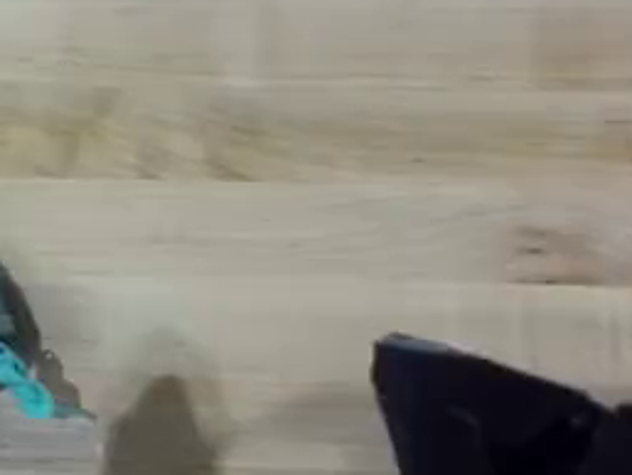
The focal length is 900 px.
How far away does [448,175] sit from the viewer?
0.428 meters

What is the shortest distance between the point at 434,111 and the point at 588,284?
0.338ft

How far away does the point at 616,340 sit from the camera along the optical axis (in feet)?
1.364

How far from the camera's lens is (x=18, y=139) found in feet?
1.363

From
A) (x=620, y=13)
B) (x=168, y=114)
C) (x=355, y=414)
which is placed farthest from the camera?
(x=620, y=13)

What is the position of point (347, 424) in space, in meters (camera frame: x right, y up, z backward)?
(0.013, -0.082, -0.397)

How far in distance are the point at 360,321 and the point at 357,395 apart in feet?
0.108

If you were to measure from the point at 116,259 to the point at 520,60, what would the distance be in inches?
8.19

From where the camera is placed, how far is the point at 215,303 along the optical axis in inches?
15.94

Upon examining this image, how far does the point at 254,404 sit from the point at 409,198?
0.385 feet

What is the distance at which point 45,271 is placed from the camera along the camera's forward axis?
0.401 m

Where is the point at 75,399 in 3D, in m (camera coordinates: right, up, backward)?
(-0.107, -0.073, -0.389)

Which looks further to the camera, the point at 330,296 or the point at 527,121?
the point at 527,121

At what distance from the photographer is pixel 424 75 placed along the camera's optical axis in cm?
43.9

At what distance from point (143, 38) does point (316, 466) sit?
0.710ft

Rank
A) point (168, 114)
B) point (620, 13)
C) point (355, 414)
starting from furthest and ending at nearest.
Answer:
point (620, 13) → point (168, 114) → point (355, 414)

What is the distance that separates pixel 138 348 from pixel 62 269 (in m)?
0.051

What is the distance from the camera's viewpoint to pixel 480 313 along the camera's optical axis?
41.4 centimetres

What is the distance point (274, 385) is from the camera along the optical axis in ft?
1.308

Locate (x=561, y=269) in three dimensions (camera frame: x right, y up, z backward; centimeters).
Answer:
(10.6, -1.5, -42.2)

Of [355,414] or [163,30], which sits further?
[163,30]

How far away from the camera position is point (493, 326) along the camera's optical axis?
0.413 metres
